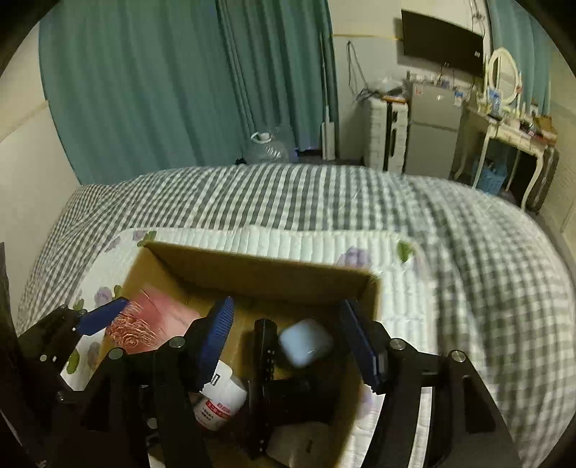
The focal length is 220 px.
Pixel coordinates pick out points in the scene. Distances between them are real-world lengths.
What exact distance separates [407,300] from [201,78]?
180.8 cm

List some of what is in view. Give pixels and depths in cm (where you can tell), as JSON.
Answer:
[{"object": "long black bar", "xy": [263, 356], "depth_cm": 18.7}, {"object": "wall television", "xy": [441, 49]}, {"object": "grey checked bedspread", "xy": [324, 194], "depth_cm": 35.0}, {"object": "round mirror", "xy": [504, 77]}, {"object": "pale blue earbud case", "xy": [306, 347], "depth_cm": 19.9}, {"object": "white flowered quilt", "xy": [274, 241], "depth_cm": 30.5}]

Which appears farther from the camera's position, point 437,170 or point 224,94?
point 224,94

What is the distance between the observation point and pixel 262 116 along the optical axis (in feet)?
6.105

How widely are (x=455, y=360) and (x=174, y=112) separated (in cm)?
155.2

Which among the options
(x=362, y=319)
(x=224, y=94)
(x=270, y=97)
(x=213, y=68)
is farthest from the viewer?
(x=270, y=97)

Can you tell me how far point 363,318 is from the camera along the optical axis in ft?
0.304

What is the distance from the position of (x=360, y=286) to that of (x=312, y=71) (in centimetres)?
198.6

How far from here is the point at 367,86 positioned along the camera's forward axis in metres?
1.392

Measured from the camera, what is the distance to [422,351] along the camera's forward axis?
0.180 metres

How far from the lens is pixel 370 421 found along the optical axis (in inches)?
5.88

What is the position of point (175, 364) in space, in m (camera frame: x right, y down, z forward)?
(-0.038, 0.042, 0.061)

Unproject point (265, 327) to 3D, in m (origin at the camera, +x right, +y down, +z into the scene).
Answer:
(-0.022, 0.085, 0.208)

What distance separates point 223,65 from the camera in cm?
143.7

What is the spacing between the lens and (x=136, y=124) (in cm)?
87.8

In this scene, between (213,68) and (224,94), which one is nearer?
(213,68)

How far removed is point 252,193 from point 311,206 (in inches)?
4.51

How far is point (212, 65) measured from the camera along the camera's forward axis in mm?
1303
